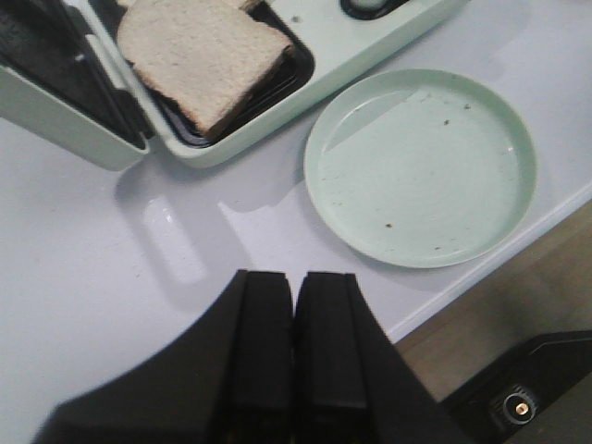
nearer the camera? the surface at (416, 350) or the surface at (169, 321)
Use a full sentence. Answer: Between the surface at (416, 350) and the surface at (169, 321), the one closer to the camera is the surface at (169, 321).
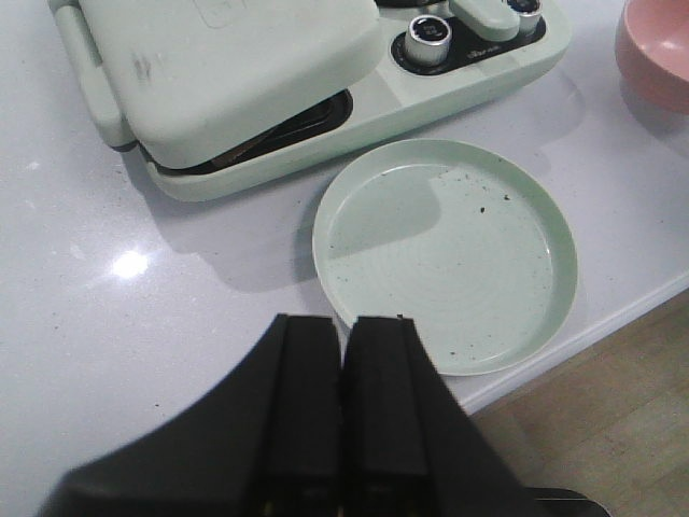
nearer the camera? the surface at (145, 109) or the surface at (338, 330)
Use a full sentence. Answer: Between the surface at (145, 109) and the surface at (338, 330), the one closer to the camera is the surface at (145, 109).
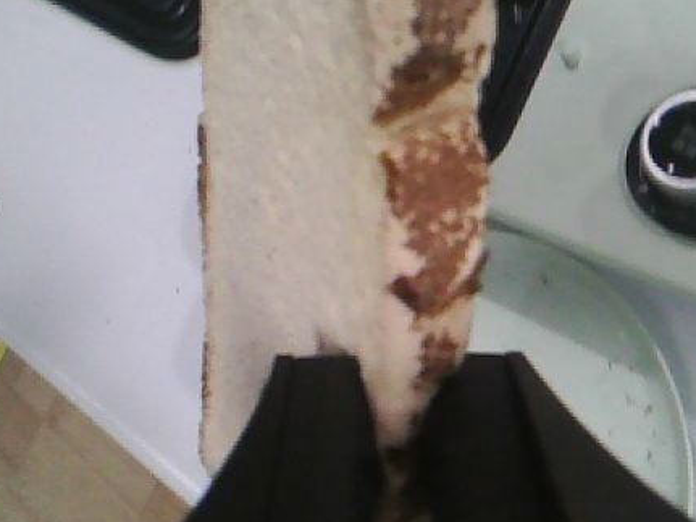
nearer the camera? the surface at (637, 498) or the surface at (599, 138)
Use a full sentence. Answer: Between the surface at (637, 498) and the surface at (599, 138), the one closer to the camera is the surface at (637, 498).
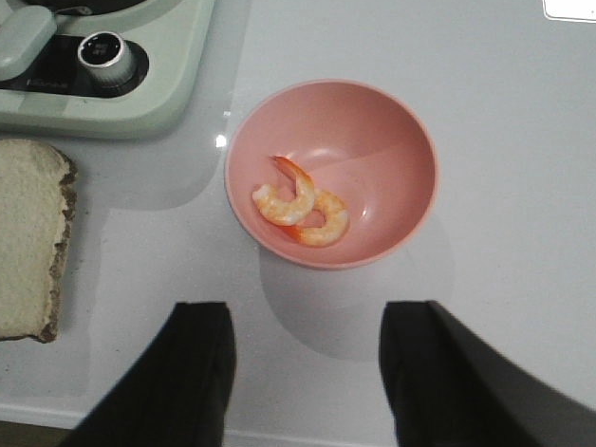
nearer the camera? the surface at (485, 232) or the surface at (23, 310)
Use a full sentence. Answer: Between the surface at (485, 232) and the surface at (23, 310), the one closer to the camera is the surface at (23, 310).
